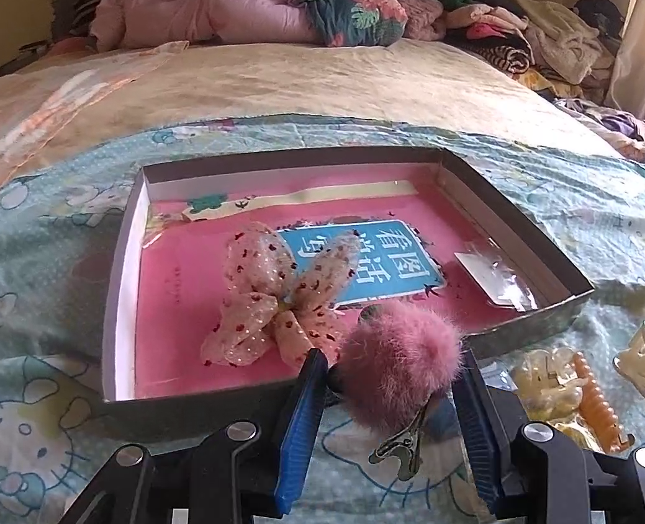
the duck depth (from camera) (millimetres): not in view
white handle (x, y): not visible
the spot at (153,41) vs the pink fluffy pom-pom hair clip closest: pink fluffy pom-pom hair clip
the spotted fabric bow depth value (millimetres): 216
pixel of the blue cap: can't see any blue cap
